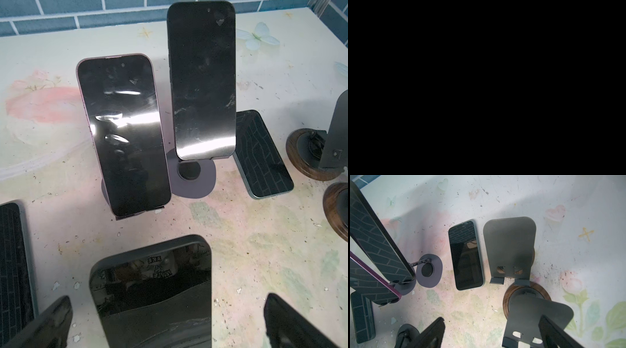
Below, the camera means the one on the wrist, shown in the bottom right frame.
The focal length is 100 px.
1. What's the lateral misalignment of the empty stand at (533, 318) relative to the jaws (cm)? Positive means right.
5.5
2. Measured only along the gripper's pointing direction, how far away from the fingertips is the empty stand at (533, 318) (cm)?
1.9
